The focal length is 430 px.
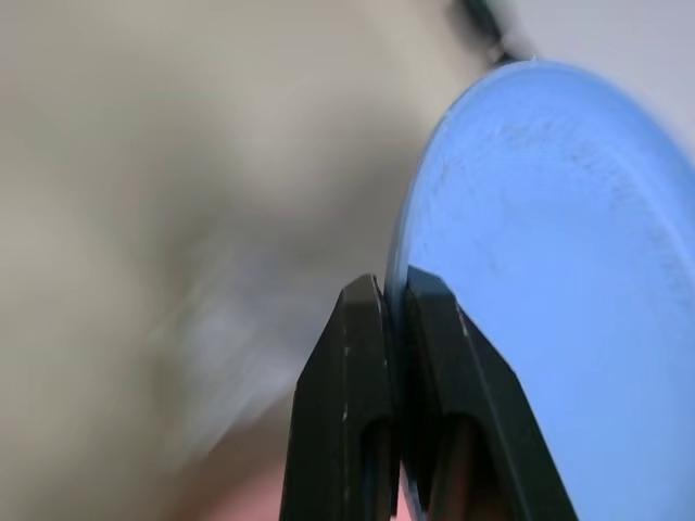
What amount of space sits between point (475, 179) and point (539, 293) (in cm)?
4.3

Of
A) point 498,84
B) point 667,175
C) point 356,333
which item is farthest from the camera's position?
point 667,175

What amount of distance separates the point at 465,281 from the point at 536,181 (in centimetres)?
6.0

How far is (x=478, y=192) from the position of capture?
0.443 feet

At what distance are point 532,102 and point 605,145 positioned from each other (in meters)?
0.05

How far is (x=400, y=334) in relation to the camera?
7.7 cm

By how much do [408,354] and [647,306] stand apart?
0.532 ft

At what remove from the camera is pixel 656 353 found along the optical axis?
0.578 ft

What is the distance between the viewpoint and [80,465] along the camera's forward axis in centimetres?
12.3

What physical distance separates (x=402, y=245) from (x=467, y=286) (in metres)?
0.04

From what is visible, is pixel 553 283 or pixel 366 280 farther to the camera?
pixel 553 283

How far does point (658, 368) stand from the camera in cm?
17.3

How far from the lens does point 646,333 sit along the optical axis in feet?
0.58

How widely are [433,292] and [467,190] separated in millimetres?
64

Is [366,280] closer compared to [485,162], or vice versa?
[366,280]

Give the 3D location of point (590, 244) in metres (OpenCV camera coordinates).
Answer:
(0.098, -0.006, 0.168)

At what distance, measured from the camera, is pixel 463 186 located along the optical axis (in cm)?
13.1

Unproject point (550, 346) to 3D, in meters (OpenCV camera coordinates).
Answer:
(0.066, 0.028, 0.135)

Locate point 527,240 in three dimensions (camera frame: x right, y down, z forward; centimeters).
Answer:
(6.2, -0.6, 14.4)

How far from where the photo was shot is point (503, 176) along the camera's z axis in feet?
0.47

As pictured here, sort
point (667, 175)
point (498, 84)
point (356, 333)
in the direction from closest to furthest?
point (356, 333) → point (498, 84) → point (667, 175)

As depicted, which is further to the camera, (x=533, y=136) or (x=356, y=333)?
(x=533, y=136)

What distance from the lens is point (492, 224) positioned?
136 millimetres
